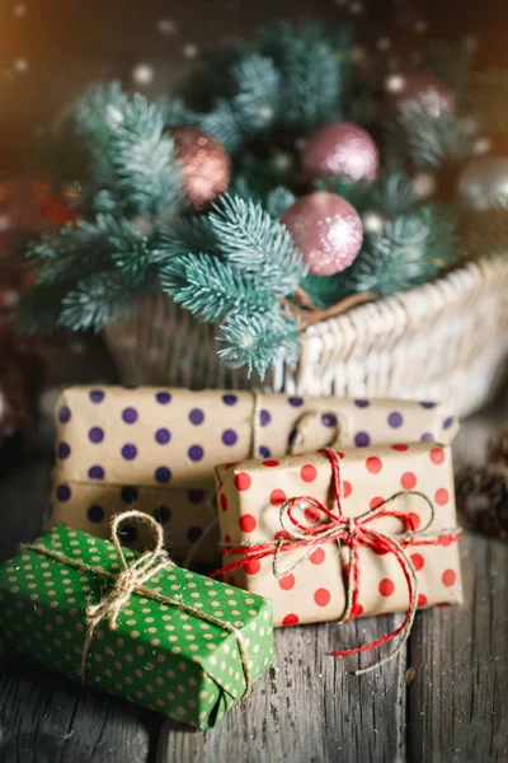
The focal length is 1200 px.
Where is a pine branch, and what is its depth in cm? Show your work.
Location: (146, 160)
Opposite edges: (135, 94), (156, 213)
Size in pixels = sqrt((156 - 135)**2 + (213 - 94)**2) = 121 px
Actual size ~ 9.3 cm
Depth = focal length * actual size / size in pixels = 1200 * 9.3 / 121 = 92.2 cm
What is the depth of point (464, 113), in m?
1.07
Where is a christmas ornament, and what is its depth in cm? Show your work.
Location: (201, 164)
Opposite edges: (187, 125), (212, 200)
Size in pixels = sqrt((212 - 187)**2 + (200 - 125)**2) = 79 px
Actual size ~ 6.3 cm
Depth = focal length * actual size / size in pixels = 1200 * 6.3 / 79 = 95.7 cm
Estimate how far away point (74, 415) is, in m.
0.89
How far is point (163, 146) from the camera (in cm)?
92.9
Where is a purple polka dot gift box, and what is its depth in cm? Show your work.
Location: (200, 440)
Opposite edges: (55, 474), (451, 417)
Size in pixels = sqrt((451 - 55)**2 + (474 - 417)**2) = 400 px
Actual size ~ 29.8 cm
Depth = focal length * actual size / size in pixels = 1200 * 29.8 / 400 = 89.4 cm
